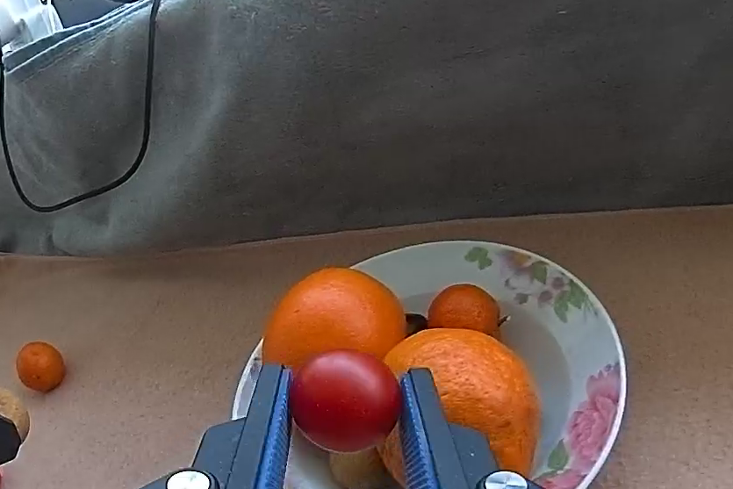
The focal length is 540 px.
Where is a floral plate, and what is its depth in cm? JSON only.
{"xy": [556, 327], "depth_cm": 23.5}
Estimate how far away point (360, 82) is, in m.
0.271
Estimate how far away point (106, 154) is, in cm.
35.9
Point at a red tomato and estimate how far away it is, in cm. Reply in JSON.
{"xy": [342, 394], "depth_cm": 11.2}
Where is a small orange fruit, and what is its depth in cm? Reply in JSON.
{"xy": [333, 306], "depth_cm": 22.5}
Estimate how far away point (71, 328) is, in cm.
38.7
